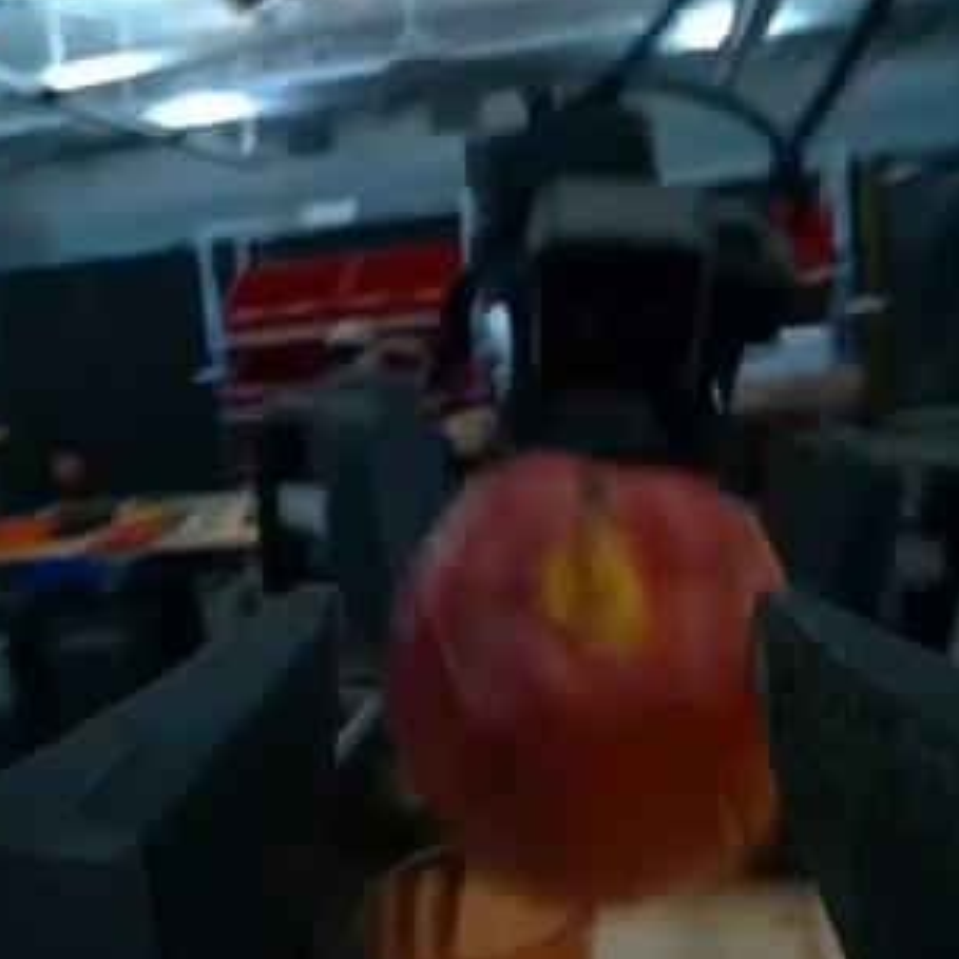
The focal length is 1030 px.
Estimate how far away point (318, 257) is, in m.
4.949
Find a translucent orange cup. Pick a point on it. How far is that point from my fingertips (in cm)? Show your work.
Where the fingertips would meet: pixel (567, 642), depth ≈ 11.0 cm
Translucent orange cup: pixel (447, 928), depth ≈ 43.2 cm
Ahead = object depth - fingertip depth = 43.2 - 11.0 = 32.2 cm
Right of the fingertips ≈ -2.0 cm
Down from the fingertips ≈ 17.8 cm
Distance = sqrt(ahead^2 + right^2 + down^2) = sqrt(32.2^2 + (-2.0)^2 + 17.8^2) = 36.8 cm
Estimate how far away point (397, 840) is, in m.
0.626
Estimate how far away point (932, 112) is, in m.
5.239
